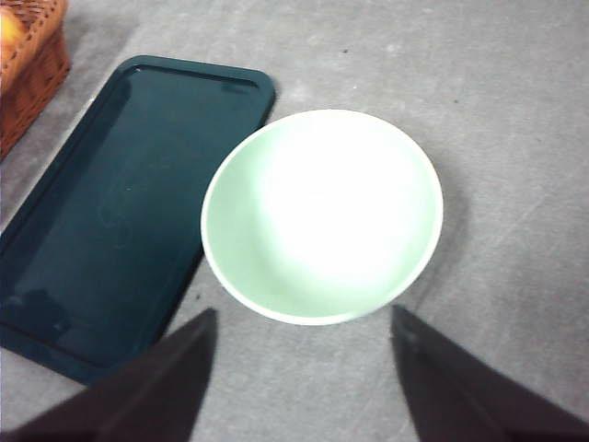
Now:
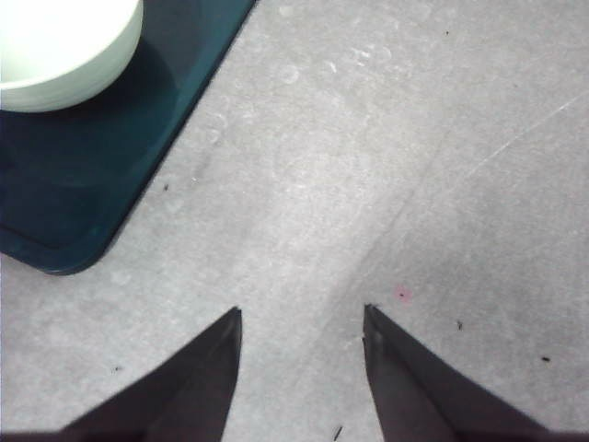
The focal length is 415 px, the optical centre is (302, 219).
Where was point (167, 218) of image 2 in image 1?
hidden
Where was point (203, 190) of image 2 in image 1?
[229, 297]
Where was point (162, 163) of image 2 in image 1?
[193, 276]
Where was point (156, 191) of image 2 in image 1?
[188, 304]
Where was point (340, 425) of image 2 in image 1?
out of view
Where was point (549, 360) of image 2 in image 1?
out of view
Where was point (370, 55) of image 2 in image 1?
hidden
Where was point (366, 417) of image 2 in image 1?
out of view
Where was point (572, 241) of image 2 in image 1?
out of view
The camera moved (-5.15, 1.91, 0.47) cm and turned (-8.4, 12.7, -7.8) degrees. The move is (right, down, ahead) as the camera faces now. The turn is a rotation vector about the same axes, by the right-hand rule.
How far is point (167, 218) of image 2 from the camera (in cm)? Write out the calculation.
Match in image 1: hidden, so can't triangulate
Depth ≈ 25.2 cm
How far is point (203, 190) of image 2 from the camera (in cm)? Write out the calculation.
Match in image 1: (229, 297)
Lens distortion: small
Without the rotation = (229, 297) rotated by (8.4, -12.7, 7.8) degrees = (124, 221)
Shift in x = 124 - 203 = -79 px
Pixels from centre = 124 - 302 = -178 px
Depth = (focal length * move right - pixels from centre * move ahead) / shift = (415 * (-5.15) - (-178) * 0.47) / (-79) = (-2137.25 - (-83.66)) / (-79) = -2053.59 / (-79) = 26.0 cm
